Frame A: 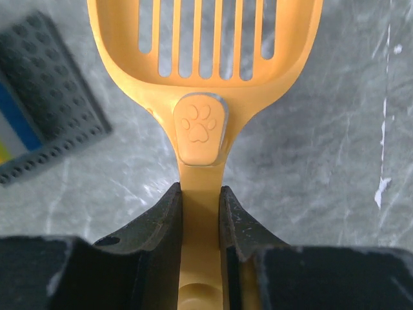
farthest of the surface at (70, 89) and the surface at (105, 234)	The surface at (105, 234).
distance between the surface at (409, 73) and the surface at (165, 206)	10 in.
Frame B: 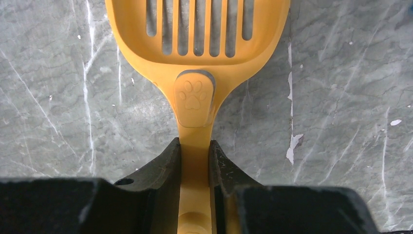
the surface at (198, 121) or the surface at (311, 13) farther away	The surface at (311, 13).
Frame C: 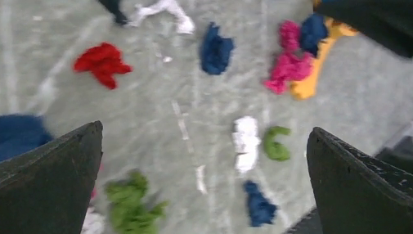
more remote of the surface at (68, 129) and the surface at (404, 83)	The surface at (404, 83).
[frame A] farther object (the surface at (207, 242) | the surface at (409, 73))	The surface at (409, 73).
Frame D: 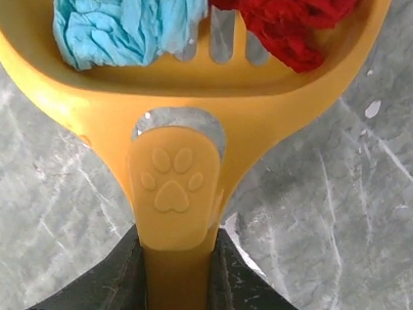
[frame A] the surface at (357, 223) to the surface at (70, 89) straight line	12 in.
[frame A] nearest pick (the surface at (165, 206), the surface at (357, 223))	The surface at (165, 206).
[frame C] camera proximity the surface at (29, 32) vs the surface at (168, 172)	The surface at (29, 32).
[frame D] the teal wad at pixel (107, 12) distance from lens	4 in.
